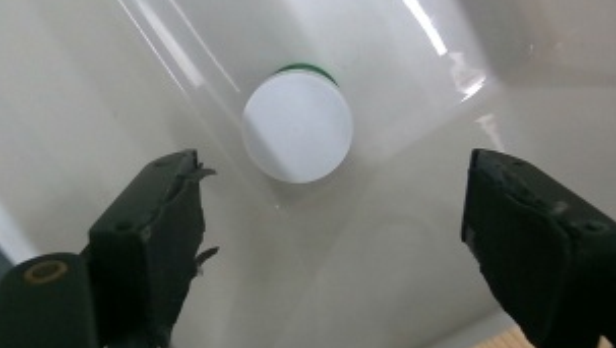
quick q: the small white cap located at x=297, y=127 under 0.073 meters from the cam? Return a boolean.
false
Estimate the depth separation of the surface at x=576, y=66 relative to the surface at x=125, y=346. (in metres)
0.101
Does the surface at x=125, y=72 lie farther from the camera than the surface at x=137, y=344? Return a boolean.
true
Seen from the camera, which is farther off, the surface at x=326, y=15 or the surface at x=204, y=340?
surface at x=326, y=15
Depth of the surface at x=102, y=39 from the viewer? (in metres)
0.176
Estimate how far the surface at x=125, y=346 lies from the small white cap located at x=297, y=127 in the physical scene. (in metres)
0.100
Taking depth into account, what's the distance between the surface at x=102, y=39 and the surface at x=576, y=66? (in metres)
0.191
